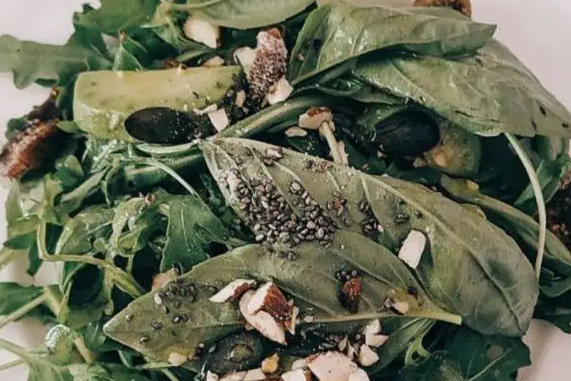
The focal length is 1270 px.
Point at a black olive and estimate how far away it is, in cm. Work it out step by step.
Pixel: (162, 126)
Endpoints: (123, 123), (200, 129)
Size in pixels = √((200 − 123)² + (129 − 123)²) = 77 px
Physical size ≈ 2.0 cm
Distance from the camera = focal length × physical size / size in pixels = 1270 × 2.0 / 77 = 33.0 cm
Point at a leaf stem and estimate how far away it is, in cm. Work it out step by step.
Pixel: (537, 200)
Endpoints: (511, 133), (541, 274)
Size in pixels = √((541 − 511)² + (274 − 133)²) = 144 px
Physical size ≈ 3.7 cm
Distance from the camera = focal length × physical size / size in pixels = 1270 × 3.7 / 144 = 32.6 cm
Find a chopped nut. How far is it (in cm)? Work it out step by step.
Pixel: (268, 67)
Endpoints: (259, 105), (274, 28)
Size in pixels = √((274 − 259)² + (105 − 28)²) = 78 px
Physical size ≈ 2.0 cm
Distance from the camera = focal length × physical size / size in pixels = 1270 × 2.0 / 78 = 32.6 cm
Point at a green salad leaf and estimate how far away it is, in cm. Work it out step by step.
Pixel: (390, 218)
Endpoints: (208, 141), (537, 294)
Size in pixels = √((537 − 208)² + (294 − 141)²) = 363 px
Physical size ≈ 9.0 cm
Distance from the camera = focal length × physical size / size in pixels = 1270 × 9.0 / 363 = 31.5 cm
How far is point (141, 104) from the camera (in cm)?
33.0
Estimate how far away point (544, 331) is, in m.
0.348
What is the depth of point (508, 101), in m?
0.313
